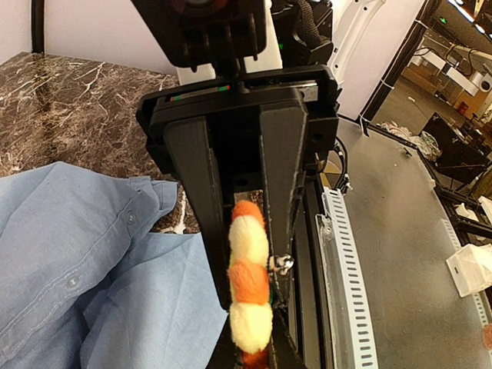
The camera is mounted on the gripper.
In this photo, the way the brooch located at column 249, row 277 must go, left or right, to reach the garment located at column 92, row 277 is left.
Against the brooch located at column 249, row 277, in depth from the camera, the garment located at column 92, row 277 is farther.
